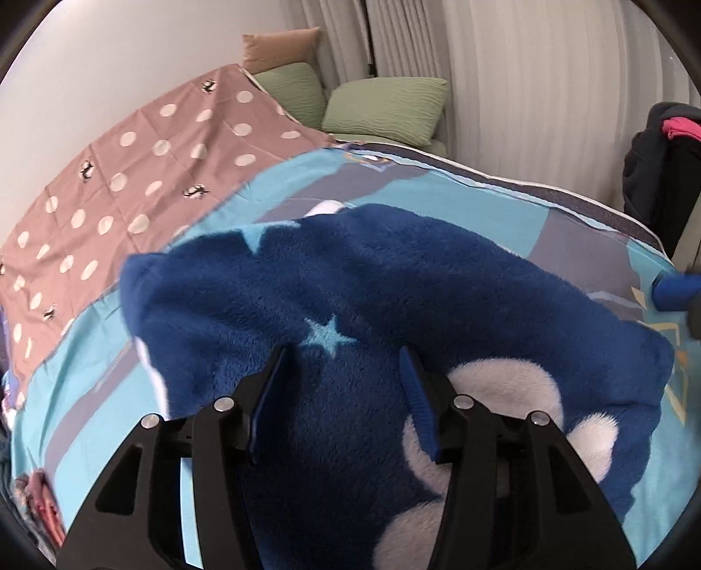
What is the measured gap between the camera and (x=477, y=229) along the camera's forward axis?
11.60 inches

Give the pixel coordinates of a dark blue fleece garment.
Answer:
(394, 272)

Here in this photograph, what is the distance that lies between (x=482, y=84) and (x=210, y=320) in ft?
3.78

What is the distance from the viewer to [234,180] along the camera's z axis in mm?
702

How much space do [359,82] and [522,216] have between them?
39.77 inches

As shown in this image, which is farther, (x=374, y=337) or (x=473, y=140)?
(x=473, y=140)

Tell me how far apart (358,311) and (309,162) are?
0.60m

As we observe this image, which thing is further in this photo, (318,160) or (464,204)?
(318,160)

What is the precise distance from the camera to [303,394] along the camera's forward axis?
0.330 ft

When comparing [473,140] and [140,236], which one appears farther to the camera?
[473,140]

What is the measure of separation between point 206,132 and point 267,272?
96.1cm

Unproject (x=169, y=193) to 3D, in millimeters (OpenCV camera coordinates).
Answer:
(-540, -276, 658)

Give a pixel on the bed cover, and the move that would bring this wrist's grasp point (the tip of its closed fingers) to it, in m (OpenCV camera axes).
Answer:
(438, 184), offset (0.161, -0.210, 0.302)

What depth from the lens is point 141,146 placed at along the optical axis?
683 mm

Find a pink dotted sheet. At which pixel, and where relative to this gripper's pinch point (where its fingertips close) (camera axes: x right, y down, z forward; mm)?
(154,167), offset (-676, -445, 568)

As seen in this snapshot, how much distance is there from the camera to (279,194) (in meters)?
0.56

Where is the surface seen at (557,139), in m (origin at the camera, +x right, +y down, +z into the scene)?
(0.782, -0.539, 0.658)

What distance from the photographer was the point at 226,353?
11.5 centimetres

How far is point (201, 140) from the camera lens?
0.76m

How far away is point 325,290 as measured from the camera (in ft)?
0.42
